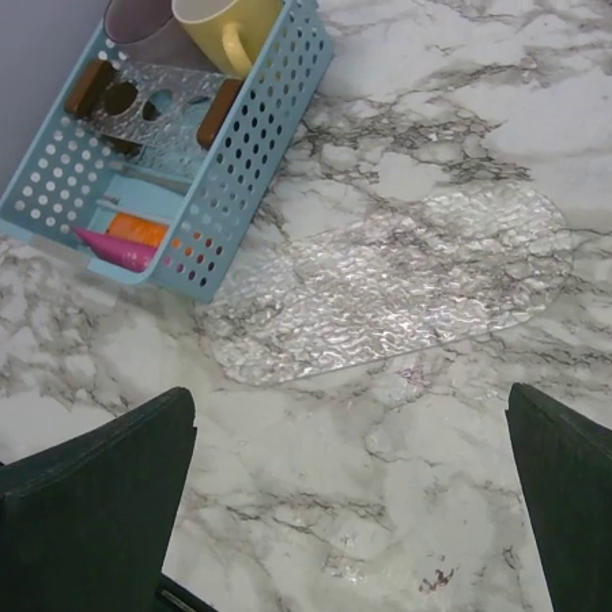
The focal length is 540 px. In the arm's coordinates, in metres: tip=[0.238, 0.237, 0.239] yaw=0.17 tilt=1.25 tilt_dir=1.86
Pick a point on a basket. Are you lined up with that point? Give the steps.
Basket: pixel (242, 162)
Where the gripper would land, going straight down: (482, 472)
Error right in the picture ≈ -0.163 m
Error up in the picture ≈ 0.247 m
Picture right, in the arm's axes = (cos(yaw), sin(yaw)) = (cos(0.17), sin(0.17)) = (0.986, 0.169)
Picture up, in the arm's axes = (-sin(yaw), cos(yaw)) = (-0.169, 0.986)
Move = error right × picture right + error up × picture up = -0.163 × (0.986, 0.169) + 0.247 × (-0.169, 0.986) = (-0.202, 0.216) m
New position = tip + move = (0.238, 0.237) + (-0.202, 0.216) = (0.036, 0.453) m
Length of the move = √((-0.202)² + 0.216²) = 0.296 m
Lined up (within 0.02 m)? 0.296 ≥ 0.02, so no
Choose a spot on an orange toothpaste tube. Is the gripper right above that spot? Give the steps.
Orange toothpaste tube: pixel (140, 229)
Where the gripper would land, going straight down: (482, 472)
Error right in the picture ≈ -0.291 m
Error up in the picture ≈ 0.231 m
Picture right, in the arm's axes = (cos(yaw), sin(yaw)) = (cos(0.17), sin(0.17)) = (0.986, 0.169)
Picture up, in the arm's axes = (-sin(yaw), cos(yaw)) = (-0.169, 0.986)
Move = error right × picture right + error up × picture up = -0.291 × (0.986, 0.169) + 0.231 × (-0.169, 0.986) = (-0.326, 0.179) m
New position = tip + move = (0.238, 0.237) + (-0.326, 0.179) = (-0.088, 0.416) m
Length of the move = √((-0.326)² + 0.179²) = 0.372 m
Lined up (within 0.02 m)? 0.372 ≥ 0.02, so no
